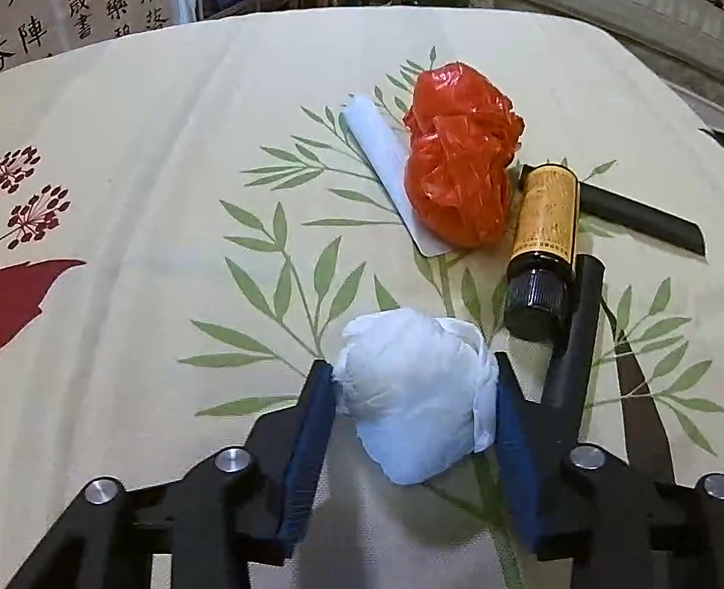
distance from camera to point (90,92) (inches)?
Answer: around 10.1 inches
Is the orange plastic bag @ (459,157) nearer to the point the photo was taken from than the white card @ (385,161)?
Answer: yes
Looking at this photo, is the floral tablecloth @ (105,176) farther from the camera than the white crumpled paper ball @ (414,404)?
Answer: yes
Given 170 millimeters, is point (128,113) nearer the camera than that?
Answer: no
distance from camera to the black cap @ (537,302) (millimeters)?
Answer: around 131 millimeters
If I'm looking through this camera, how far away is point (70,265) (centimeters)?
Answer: around 16.4 centimeters
